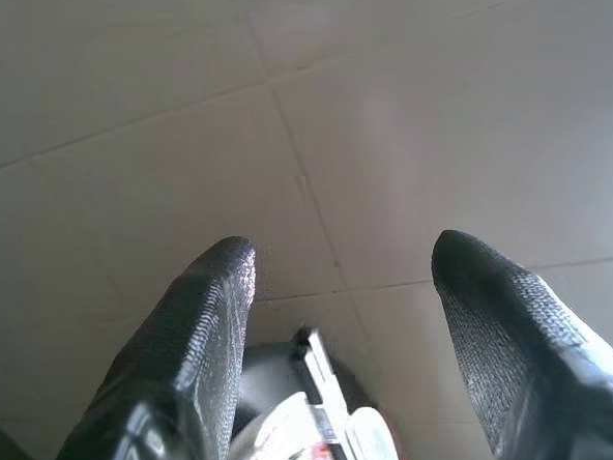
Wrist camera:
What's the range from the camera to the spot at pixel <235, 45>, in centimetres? 28.3 centimetres
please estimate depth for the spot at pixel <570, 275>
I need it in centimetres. 33.1 centimetres
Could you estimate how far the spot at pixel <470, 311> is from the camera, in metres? 0.080 metres
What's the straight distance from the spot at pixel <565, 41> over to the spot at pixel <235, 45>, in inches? 8.1 inches
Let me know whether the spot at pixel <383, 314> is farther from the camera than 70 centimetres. no
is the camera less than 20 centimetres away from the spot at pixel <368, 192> no
